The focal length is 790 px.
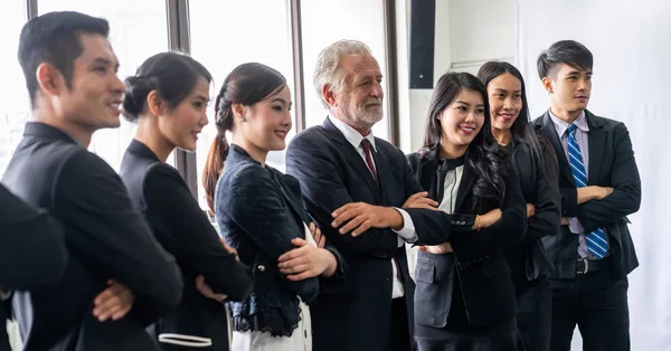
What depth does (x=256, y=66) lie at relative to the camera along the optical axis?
7.71 ft

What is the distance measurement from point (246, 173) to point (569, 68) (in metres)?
1.86

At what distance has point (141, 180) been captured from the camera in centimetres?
182

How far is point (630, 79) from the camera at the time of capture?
15.2 ft

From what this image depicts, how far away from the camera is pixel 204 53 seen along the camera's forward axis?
13.6ft

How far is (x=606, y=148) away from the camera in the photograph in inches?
134

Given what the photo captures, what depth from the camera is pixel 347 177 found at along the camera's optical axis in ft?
8.58

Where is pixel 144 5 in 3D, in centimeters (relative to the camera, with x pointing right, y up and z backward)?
(-93, 83, -383)

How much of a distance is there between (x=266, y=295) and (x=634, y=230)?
3130 millimetres

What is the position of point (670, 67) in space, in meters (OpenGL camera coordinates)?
(1.92, 0.62, -4.52)

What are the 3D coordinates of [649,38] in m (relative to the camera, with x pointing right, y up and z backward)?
(1.82, 0.79, -4.57)

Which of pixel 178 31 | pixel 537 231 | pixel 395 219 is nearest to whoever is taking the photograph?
pixel 395 219

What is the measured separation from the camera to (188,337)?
1.87 meters

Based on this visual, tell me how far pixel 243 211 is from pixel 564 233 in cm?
172

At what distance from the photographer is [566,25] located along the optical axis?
4809 mm

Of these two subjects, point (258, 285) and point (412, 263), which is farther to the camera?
point (412, 263)

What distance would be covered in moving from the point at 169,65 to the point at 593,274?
2134mm

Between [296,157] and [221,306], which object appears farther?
[296,157]

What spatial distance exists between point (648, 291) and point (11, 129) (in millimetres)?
3558

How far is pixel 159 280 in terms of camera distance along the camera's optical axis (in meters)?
1.61

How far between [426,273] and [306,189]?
2.13 feet

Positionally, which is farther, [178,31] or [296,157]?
[178,31]

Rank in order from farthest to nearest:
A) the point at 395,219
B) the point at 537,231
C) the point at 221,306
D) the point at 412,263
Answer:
the point at 412,263
the point at 537,231
the point at 395,219
the point at 221,306
